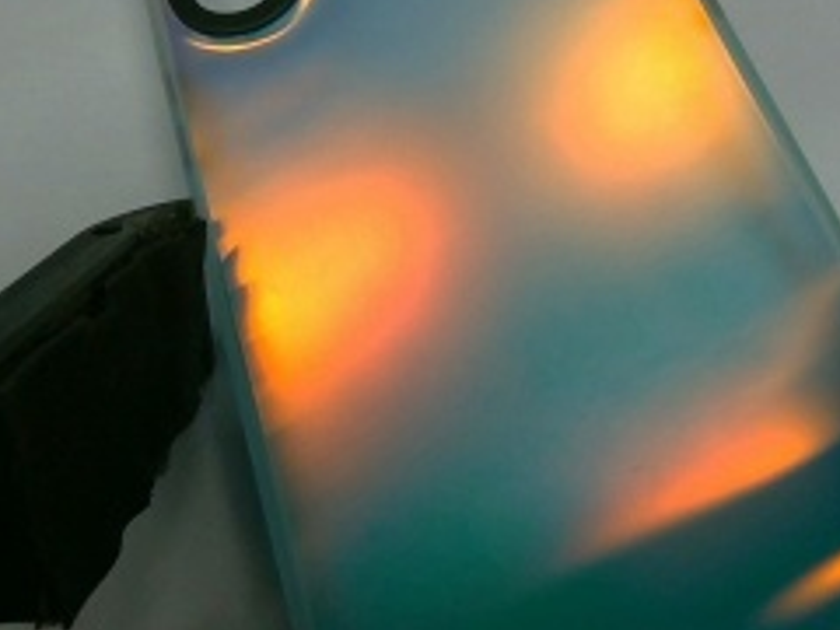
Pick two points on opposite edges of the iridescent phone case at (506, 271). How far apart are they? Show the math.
Physical span ~ 7.9 cm
Edges: (221, 348), (816, 189)
Apparent span = sqrt((816 - 221)**2 + (348 - 189)**2) = 616 px
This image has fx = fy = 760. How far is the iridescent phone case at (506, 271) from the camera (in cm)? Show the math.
Depth = focal length * physical span / apparent span = 760 * 7.9 / 616 = 9.7 cm
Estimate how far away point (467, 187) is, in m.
0.102
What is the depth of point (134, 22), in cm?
11.6
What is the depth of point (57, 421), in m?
0.063
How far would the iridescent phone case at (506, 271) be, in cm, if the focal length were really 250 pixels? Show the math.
Depth = focal length * physical span / apparent span = 250 * 7.9 / 616 = 3.2 cm
